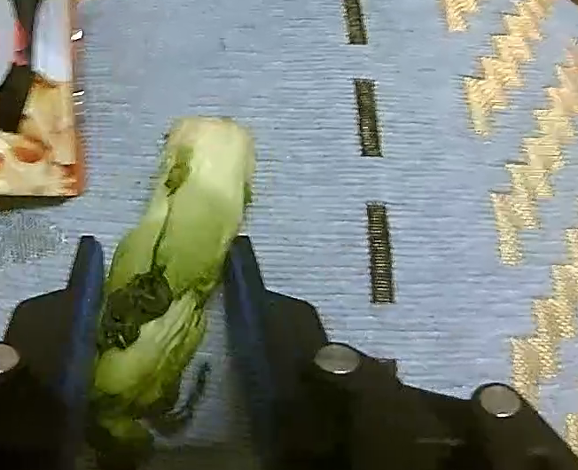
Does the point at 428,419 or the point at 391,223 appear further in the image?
the point at 391,223

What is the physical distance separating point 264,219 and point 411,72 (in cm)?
6.7

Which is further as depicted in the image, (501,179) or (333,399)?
(501,179)

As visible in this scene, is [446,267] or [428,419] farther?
[446,267]

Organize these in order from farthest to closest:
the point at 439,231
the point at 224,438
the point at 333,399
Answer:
the point at 439,231 > the point at 224,438 > the point at 333,399

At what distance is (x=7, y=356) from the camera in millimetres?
76

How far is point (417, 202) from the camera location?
0.144m

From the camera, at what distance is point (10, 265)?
0.131 meters

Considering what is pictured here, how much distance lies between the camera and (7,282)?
0.424ft

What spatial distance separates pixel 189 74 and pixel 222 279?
67 millimetres

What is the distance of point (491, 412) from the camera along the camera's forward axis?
7.8 centimetres

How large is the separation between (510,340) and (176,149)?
9.6 cm

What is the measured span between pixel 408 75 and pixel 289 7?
0.046 meters

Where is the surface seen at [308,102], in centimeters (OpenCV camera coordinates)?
(0.6, -3.8, 15.5)

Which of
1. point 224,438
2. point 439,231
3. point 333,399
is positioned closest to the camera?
point 333,399

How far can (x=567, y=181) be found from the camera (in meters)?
0.152

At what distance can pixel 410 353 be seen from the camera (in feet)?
0.421

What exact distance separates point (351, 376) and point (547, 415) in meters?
0.074

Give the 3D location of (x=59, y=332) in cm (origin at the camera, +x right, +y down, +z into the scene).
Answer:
(-3.8, 1.8, 8.7)

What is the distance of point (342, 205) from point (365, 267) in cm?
1.8

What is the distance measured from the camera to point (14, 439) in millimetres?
66

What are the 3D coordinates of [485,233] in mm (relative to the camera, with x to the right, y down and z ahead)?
(53, 2, 142)

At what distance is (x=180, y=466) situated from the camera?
11.6cm
